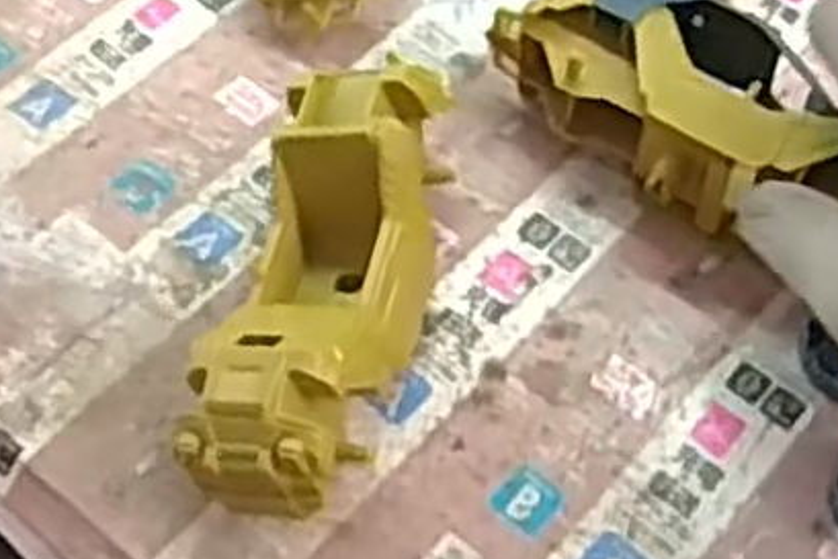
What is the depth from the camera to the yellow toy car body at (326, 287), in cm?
47.3
